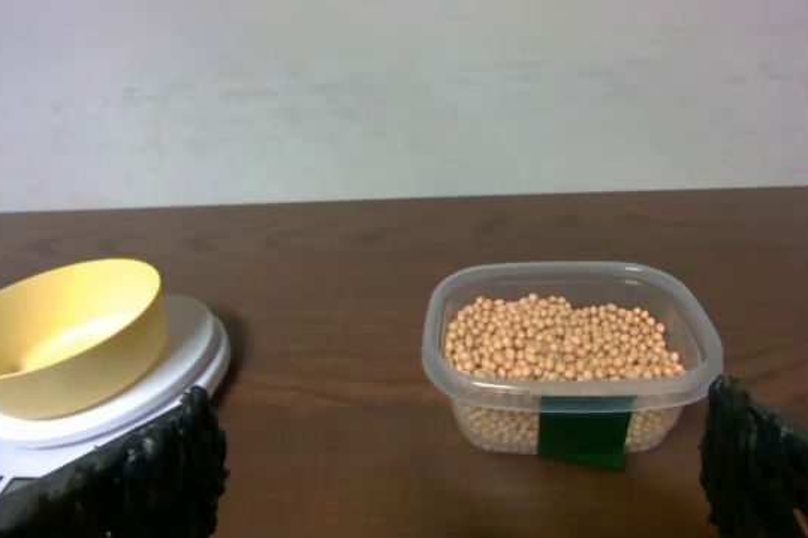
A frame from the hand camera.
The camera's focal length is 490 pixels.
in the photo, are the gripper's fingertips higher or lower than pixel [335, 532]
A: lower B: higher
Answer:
B
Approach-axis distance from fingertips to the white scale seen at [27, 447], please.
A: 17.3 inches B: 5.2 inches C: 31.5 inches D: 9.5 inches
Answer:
B
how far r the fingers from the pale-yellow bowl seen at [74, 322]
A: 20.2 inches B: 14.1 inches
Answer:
B
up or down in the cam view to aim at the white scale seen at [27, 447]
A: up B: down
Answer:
B
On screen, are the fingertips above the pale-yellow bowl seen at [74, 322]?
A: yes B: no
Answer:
B
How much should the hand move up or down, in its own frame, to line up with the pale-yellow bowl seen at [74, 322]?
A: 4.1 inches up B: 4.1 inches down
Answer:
B
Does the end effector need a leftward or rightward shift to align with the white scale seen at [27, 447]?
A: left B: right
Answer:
A
